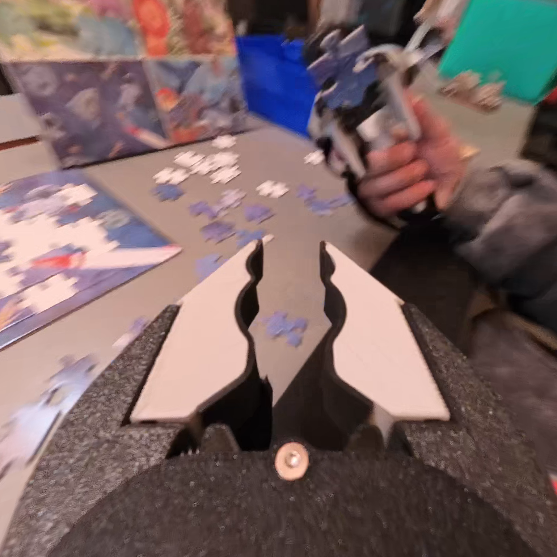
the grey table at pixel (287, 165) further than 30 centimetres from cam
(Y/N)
Y
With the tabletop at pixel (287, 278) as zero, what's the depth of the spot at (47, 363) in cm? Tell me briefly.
Approximately -8 centimetres.
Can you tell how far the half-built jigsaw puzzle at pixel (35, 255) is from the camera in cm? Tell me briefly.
About 29 centimetres from the camera.
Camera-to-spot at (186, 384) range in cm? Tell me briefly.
Roughly 7 centimetres.
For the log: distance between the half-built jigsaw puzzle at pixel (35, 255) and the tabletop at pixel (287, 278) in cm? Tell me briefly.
Just about 24 centimetres.
